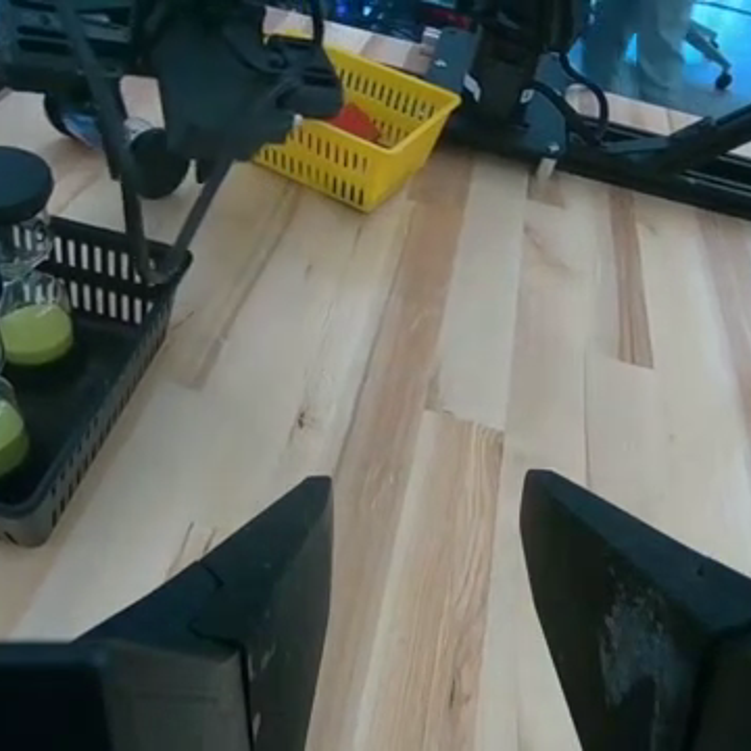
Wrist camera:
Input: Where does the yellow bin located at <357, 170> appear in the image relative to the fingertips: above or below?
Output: above
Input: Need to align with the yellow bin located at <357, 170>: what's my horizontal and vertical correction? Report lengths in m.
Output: 0.022 m left / 0.035 m up
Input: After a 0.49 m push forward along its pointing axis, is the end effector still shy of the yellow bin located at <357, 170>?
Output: no
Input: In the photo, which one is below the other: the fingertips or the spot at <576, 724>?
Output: the spot at <576, 724>
